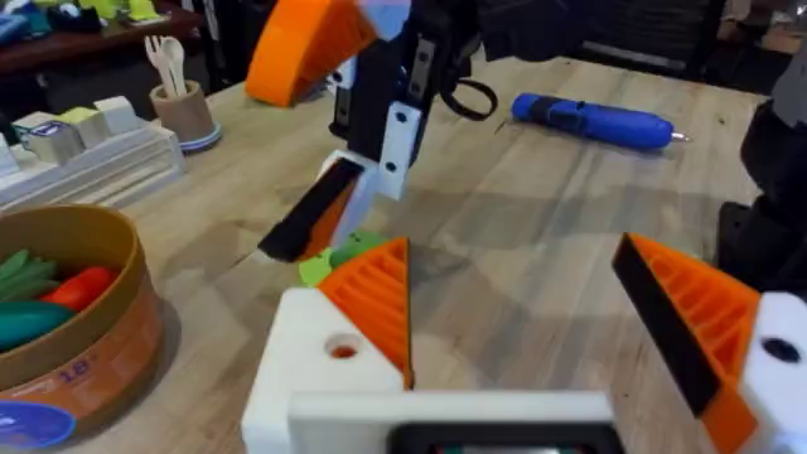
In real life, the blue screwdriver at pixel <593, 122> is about 0.227 m long.
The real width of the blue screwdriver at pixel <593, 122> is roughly 0.043 m.
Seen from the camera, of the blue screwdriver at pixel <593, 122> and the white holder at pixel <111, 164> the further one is the blue screwdriver.
